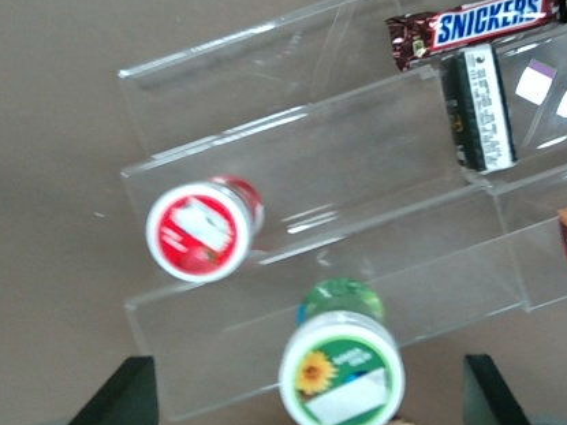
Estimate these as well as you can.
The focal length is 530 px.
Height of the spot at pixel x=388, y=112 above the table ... 0.00m
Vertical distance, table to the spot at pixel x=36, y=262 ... 0.00m
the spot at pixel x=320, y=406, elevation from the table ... 0.23m
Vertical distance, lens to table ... 0.46m
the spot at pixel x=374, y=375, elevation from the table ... 0.23m
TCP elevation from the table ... 0.31m
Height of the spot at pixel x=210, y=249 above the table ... 0.17m
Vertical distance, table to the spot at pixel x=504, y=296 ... 0.15m
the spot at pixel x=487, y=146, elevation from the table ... 0.14m
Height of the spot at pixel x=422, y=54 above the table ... 0.04m
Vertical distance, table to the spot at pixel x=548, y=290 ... 0.15m
